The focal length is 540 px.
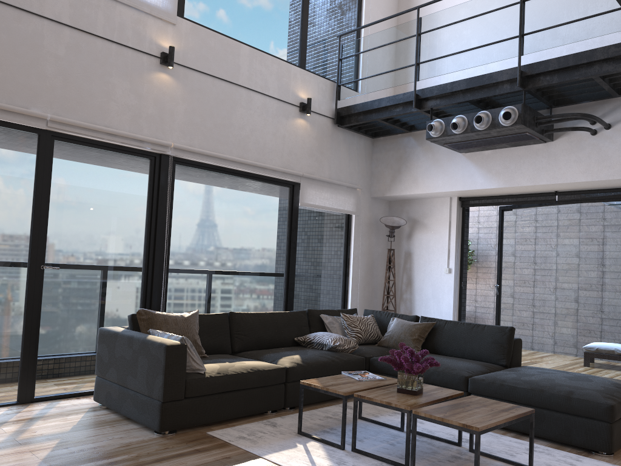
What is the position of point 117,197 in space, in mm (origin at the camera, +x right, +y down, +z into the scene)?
(-1616, -367, 4514)

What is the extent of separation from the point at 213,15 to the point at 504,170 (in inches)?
130

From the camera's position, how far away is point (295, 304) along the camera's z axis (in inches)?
235

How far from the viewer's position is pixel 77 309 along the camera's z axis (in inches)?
168

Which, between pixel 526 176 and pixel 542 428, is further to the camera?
pixel 526 176

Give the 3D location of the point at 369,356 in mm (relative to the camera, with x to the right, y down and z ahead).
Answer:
(527, 1037, 4842)

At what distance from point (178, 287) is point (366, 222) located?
2.72m

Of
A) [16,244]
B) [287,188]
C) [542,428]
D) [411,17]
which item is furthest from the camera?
[411,17]

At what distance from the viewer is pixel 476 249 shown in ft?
31.5

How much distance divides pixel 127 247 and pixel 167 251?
0.36 metres

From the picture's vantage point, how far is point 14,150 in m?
3.93

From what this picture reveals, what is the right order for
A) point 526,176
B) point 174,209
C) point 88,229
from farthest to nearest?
point 526,176 > point 174,209 > point 88,229

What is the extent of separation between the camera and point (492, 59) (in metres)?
4.96

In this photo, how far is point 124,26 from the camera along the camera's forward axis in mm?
4465

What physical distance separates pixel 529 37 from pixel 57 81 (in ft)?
12.9

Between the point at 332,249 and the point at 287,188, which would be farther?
the point at 332,249

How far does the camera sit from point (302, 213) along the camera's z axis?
6057 mm

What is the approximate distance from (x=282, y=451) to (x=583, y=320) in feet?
13.3

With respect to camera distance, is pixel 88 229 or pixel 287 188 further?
pixel 287 188

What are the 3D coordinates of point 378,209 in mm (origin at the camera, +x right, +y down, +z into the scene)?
(869, -414, 6913)

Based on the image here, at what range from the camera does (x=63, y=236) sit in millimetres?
4199

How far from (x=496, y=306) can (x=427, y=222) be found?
1418mm

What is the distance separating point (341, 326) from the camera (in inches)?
211
